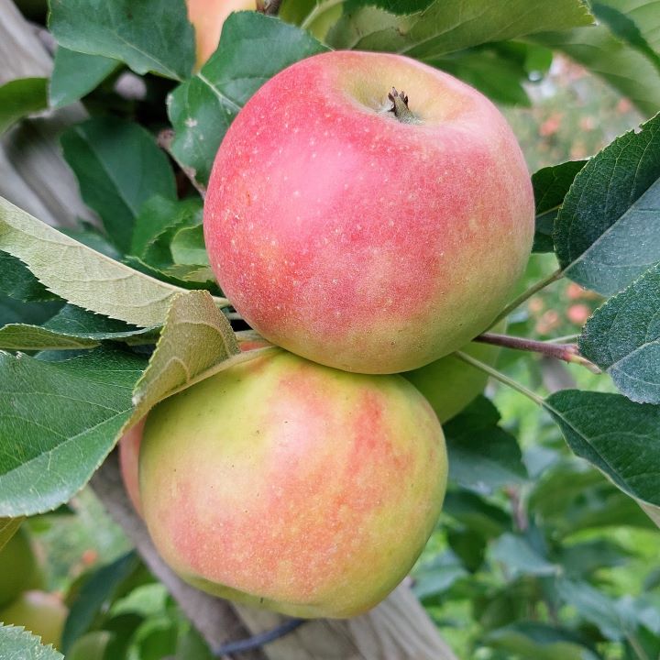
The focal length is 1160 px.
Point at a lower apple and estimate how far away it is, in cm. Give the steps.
Pixel: (293, 484)
Edges: (139, 478), (445, 487)
Size in the image = sqrt((445 - 139)^2 + (487 - 478)^2) = 306 px
Actual size: about 7.5 cm
Distance = focal length * actual size / size in the image = 1160 * 7.5 / 306 = 28.4 cm
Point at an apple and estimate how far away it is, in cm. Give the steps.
Pixel: (368, 211)
Edges: (212, 175), (528, 247)
Size in the image = sqrt((528 - 212)^2 + (247 - 175)^2) = 324 px
Actual size: about 7.7 cm
Distance = focal length * actual size / size in the image = 1160 * 7.7 / 324 = 27.6 cm
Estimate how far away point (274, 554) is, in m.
0.28
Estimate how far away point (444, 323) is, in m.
0.28
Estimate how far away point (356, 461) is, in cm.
28.2
